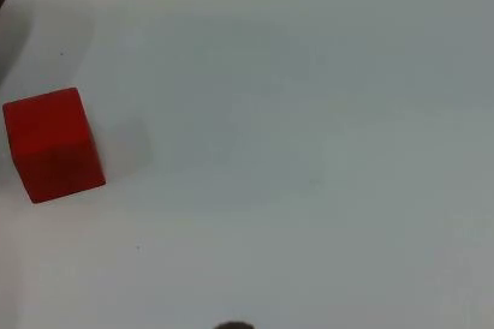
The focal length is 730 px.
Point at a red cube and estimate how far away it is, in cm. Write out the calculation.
Pixel: (53, 144)
Endpoints: (37, 95), (66, 194)
Span in the image = √((66 - 37)² + (194 - 95)²) = 103 px
True span ≈ 6.7 cm
Distance = focal length × true span / span in the image = 730 × 6.7 / 103 = 47.5 cm
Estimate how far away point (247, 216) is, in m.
0.48
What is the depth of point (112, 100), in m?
0.55
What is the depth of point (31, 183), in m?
0.47
